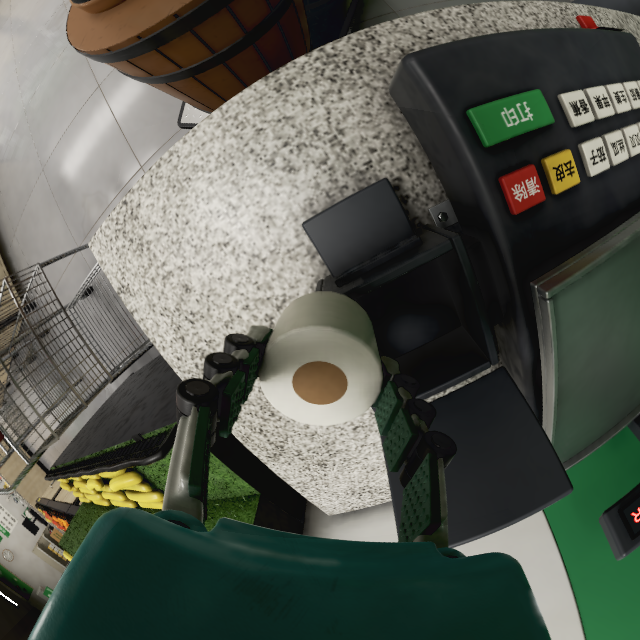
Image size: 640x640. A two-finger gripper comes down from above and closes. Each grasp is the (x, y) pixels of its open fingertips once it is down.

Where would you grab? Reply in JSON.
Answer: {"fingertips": [[513, 158], [526, 218]]}

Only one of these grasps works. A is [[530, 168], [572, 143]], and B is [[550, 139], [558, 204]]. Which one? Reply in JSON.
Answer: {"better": "B", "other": "blocked"}

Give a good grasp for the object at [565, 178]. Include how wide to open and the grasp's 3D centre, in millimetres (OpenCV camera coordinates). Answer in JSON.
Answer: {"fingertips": [[547, 138], [567, 202]], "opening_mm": 52, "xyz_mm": [178, -111, 131]}

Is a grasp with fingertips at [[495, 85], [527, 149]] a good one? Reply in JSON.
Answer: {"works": true}

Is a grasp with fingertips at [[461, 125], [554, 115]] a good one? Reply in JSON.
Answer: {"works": true}

